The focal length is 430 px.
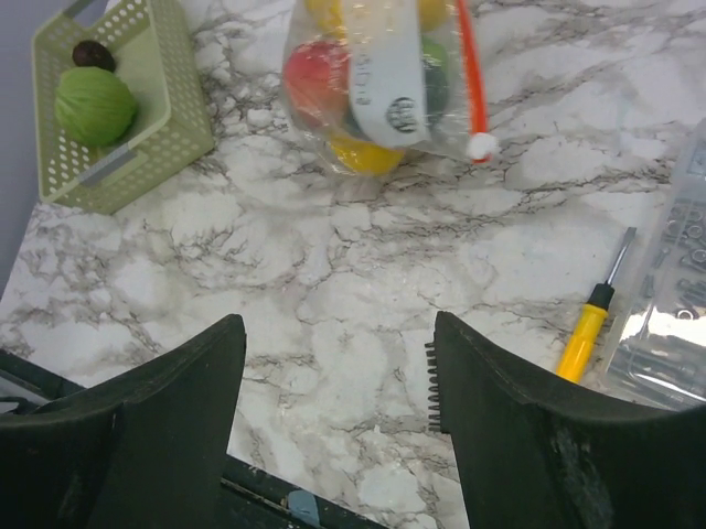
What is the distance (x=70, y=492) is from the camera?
5.9cm

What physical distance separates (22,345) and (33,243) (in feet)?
0.498

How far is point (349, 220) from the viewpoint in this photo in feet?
1.427

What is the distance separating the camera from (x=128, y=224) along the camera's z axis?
1.849ft

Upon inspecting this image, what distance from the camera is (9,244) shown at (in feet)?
2.229

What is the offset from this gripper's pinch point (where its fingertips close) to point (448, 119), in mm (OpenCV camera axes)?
(65, -113, 124)

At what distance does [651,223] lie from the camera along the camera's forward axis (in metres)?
0.330

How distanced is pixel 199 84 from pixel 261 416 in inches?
16.70

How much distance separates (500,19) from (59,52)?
1.955ft

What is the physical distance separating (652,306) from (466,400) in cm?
27.5

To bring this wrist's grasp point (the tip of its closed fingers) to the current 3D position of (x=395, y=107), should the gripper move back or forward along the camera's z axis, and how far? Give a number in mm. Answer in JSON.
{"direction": "forward", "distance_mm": 132}

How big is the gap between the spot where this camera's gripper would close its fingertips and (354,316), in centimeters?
26.2

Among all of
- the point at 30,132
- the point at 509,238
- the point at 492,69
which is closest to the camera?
the point at 509,238

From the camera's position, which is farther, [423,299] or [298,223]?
[298,223]

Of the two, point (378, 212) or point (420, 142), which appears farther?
point (378, 212)

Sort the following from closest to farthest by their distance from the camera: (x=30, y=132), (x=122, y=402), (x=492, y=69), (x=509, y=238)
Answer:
(x=122, y=402) → (x=509, y=238) → (x=492, y=69) → (x=30, y=132)

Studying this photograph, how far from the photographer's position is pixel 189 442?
0.319 ft

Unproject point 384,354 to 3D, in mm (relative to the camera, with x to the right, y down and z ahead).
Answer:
(26, 79, 390)

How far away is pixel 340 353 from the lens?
1.338 feet

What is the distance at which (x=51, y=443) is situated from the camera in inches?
2.13

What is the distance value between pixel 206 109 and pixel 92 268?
0.855ft

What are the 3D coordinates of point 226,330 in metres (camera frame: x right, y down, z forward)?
(-0.038, 0.018, 0.126)

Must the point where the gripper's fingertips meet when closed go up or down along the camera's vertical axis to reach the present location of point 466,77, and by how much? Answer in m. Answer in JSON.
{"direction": "up", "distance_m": 0.137}

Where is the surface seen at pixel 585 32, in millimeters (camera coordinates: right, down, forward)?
(205, -210, 383)

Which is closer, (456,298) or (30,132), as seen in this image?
(456,298)

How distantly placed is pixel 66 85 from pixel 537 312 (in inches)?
23.57

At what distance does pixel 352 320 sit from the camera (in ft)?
1.345
